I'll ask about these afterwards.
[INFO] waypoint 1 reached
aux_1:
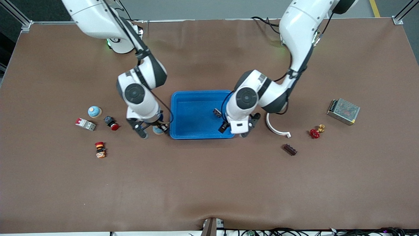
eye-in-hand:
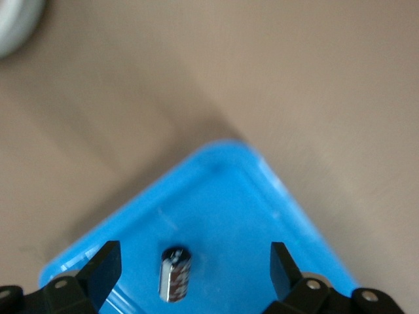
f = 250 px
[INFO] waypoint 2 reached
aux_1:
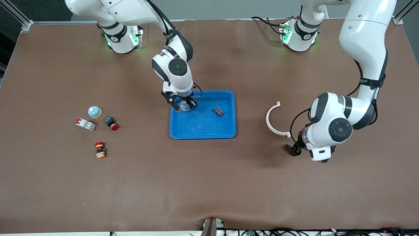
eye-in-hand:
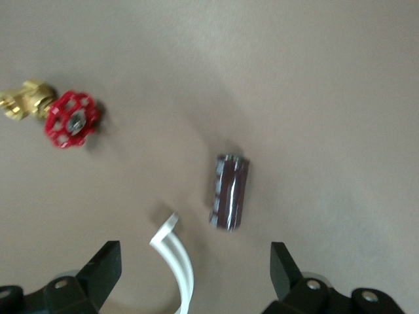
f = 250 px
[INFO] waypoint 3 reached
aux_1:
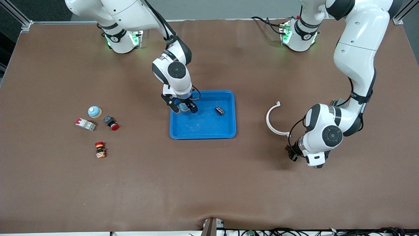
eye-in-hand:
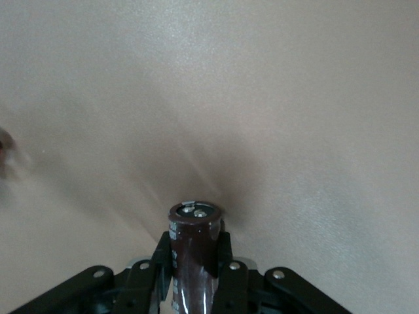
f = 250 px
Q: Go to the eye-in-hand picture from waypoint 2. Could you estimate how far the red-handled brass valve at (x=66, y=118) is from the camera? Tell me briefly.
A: 7.9in, roughly.
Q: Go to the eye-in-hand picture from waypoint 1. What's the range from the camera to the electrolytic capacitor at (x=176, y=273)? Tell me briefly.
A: The electrolytic capacitor at (x=176, y=273) sits about 10.4in away.
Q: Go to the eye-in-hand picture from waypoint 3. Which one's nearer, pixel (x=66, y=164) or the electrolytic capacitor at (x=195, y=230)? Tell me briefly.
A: Pretty sure it's the electrolytic capacitor at (x=195, y=230).
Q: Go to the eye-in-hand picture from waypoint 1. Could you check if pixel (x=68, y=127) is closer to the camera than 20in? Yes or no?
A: yes
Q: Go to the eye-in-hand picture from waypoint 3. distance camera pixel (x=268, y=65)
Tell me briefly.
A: Roughly 5.5in from the viewpoint.
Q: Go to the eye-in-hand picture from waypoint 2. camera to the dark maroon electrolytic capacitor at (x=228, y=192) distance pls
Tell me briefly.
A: Maybe 8.4in.
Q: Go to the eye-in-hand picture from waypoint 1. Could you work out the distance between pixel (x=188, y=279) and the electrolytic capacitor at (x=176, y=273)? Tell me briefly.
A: Around 0.9in, point to point.
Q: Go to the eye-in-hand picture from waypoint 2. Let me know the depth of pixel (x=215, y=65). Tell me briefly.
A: Looks like 8.6in.
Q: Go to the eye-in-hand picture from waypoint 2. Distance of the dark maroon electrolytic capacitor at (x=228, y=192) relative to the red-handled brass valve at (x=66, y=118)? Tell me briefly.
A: About 5.7in.
